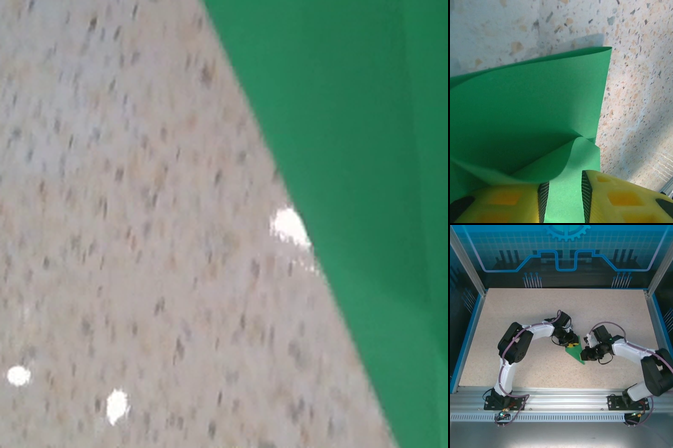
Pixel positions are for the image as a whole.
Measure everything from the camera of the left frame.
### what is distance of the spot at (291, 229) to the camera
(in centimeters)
Depth: 14.2 centimeters.

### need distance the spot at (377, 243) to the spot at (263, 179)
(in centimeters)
About 3.0 centimeters.

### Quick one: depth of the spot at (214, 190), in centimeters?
It's roughly 15.4 centimeters from the lens.

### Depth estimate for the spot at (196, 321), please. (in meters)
Depth: 0.167 meters.

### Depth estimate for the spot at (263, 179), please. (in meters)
Maybe 0.144 meters.

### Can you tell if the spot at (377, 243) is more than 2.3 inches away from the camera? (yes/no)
yes

